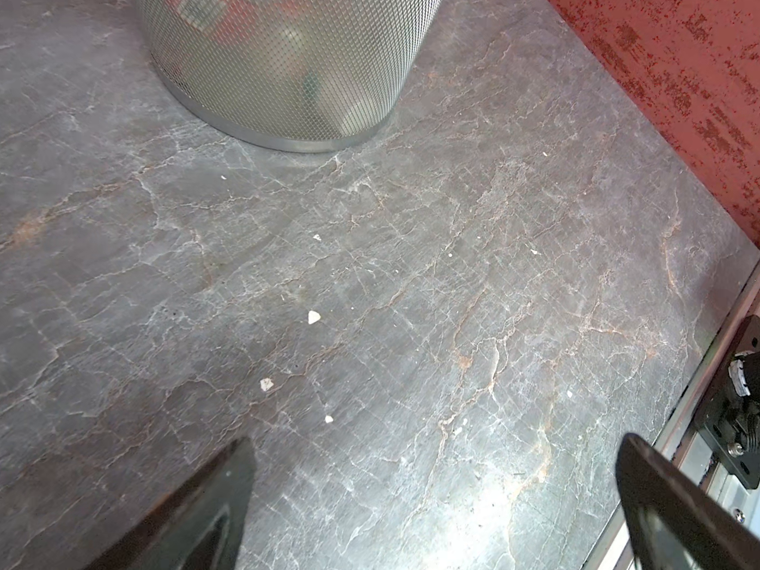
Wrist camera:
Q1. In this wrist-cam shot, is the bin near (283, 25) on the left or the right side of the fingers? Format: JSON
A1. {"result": "left"}

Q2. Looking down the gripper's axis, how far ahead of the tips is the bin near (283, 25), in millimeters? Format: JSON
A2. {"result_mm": 192}

